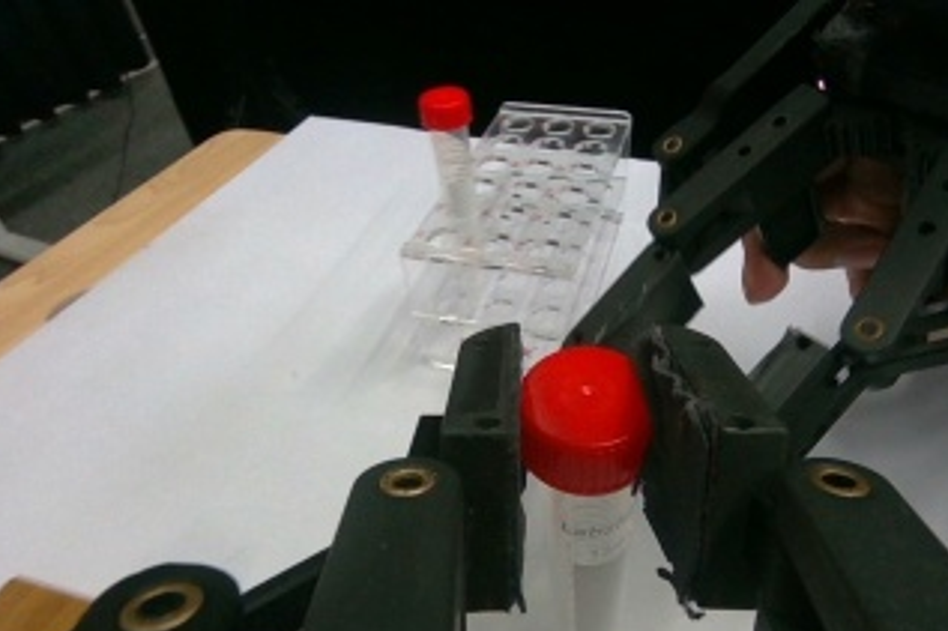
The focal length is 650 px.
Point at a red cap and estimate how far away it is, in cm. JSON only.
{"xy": [587, 420], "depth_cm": 8.2}
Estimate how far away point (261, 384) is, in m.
0.337
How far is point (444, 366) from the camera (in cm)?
33.9
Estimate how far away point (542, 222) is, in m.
0.311
